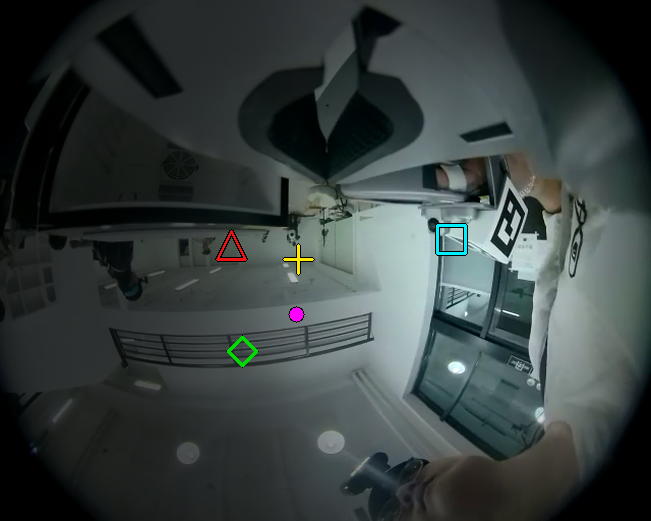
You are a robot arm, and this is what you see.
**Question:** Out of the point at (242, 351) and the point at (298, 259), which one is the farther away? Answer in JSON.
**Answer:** {"estimate": "point at (298, 259)"}

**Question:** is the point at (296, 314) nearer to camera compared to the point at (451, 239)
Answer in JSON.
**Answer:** {"estimate": false}

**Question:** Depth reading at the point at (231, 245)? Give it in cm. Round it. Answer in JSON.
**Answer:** {"estimate_cm": 656}

